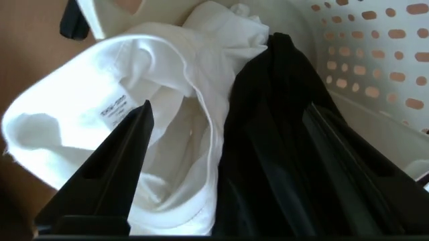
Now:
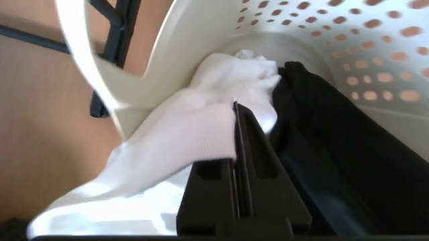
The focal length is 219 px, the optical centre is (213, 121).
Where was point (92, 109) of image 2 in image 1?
[63, 27]
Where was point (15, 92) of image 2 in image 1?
out of view
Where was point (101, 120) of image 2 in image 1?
[72, 42]
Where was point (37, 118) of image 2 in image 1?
out of view
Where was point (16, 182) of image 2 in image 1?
out of view
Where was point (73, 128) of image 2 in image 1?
[38, 44]
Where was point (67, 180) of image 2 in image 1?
hidden
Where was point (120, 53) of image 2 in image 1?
out of view
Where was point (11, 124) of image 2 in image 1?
out of view
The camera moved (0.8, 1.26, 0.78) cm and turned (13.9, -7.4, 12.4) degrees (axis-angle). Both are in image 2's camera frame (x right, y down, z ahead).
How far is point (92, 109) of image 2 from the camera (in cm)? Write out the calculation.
Same point in image 1: (63, 27)
Lens distortion: small
With the camera's turn undone = (63, 27) rotated by (-13.9, 7.4, -12.4) degrees = (99, 116)
Shift in x = 99 - 92 = 7 px, too small to triangulate
Depth ≈ 45.3 cm
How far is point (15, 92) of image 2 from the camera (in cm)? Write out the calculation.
Same point in image 1: out of view, so can't triangulate
Depth ≈ 47.0 cm
